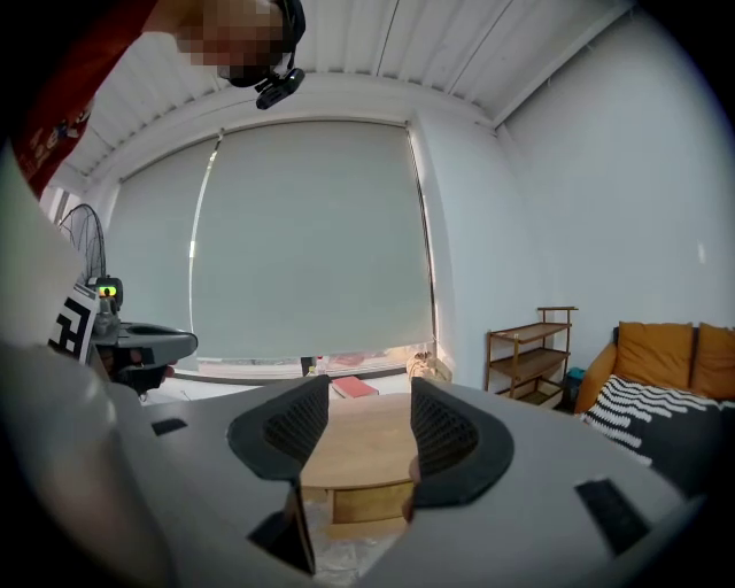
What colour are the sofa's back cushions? The sofa's back cushions are orange-brown.
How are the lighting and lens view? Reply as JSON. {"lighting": "bright, diffuse", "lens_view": "fisheye with dark corners"}
What's the depth of the point at <276, 207> in this frame? Roughly 102.7cm.
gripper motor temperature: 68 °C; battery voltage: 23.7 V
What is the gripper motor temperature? The gripper motor temperature is 68 °C.
From the camera, how far is the table at pixel <361, 442>? Roughly 51.3cm.
The point at <441, 340> is how far from the camera? Roughly 117.3cm.
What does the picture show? A wide fisheye view past dark gripper fingers shows a white room with a wooden table, large roller blinds, a wooden shelf cart and a sofa, with a person leaning in at the upper left.
